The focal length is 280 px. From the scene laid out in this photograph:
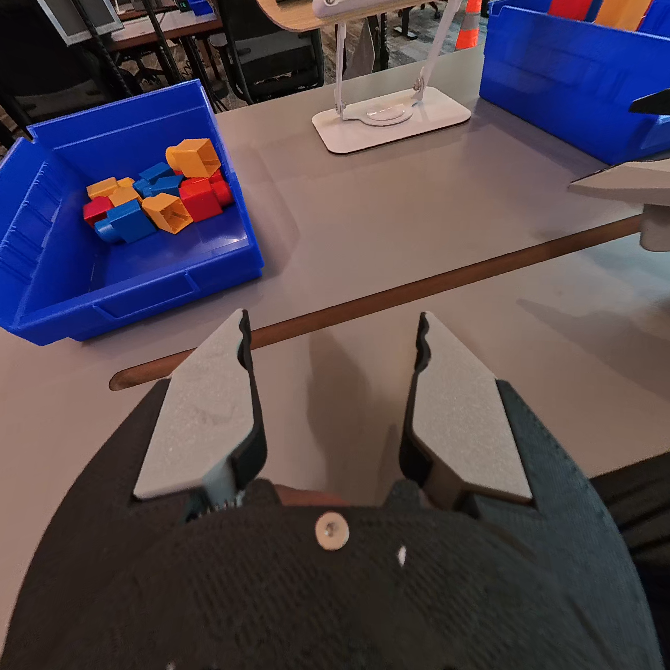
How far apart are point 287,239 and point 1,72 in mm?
2142

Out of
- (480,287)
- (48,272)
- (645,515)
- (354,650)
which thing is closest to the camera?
(354,650)

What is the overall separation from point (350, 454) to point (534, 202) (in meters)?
0.32

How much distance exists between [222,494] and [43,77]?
229.4cm

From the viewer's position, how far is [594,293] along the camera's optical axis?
9.05 inches

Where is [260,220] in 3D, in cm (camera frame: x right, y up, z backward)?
(-9.2, 14.3, -34.9)

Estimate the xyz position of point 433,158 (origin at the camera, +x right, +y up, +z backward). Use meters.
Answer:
(0.131, 0.235, -0.376)

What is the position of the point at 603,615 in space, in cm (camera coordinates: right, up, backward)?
(4.2, -4.4, -4.4)

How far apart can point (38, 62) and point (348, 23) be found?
451.8 cm

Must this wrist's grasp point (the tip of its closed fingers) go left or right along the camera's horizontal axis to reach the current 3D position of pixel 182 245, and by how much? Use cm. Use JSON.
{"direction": "left", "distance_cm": 18.1}

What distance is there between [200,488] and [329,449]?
0.457 feet

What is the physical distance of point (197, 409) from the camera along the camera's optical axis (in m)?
0.08

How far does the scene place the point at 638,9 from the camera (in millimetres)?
303

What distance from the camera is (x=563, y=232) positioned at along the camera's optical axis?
0.891ft

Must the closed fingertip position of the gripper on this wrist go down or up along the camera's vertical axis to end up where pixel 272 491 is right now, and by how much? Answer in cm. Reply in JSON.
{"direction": "down", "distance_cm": 4.7}

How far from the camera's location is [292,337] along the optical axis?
0.24 meters

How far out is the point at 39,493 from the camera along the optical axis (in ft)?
0.65

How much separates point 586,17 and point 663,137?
0.21m

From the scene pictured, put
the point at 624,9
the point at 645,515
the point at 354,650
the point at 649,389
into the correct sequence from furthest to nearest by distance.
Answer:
the point at 624,9 > the point at 649,389 > the point at 645,515 > the point at 354,650

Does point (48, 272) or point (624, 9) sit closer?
point (48, 272)

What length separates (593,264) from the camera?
247 millimetres

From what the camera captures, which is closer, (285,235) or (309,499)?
(309,499)

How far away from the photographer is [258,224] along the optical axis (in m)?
0.34

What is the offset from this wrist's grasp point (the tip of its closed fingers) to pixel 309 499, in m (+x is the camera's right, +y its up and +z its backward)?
(-0.015, -0.114, -0.018)

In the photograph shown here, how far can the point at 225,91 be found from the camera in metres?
2.94

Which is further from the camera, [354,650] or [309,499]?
[309,499]

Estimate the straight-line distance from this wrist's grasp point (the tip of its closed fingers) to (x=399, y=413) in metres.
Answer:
0.10
